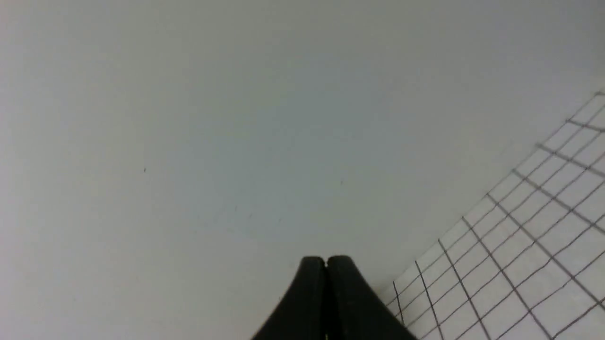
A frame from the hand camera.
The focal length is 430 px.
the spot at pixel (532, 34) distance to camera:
52 centimeters
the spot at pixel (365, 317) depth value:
8 centimeters
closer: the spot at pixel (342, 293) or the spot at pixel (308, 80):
the spot at pixel (342, 293)
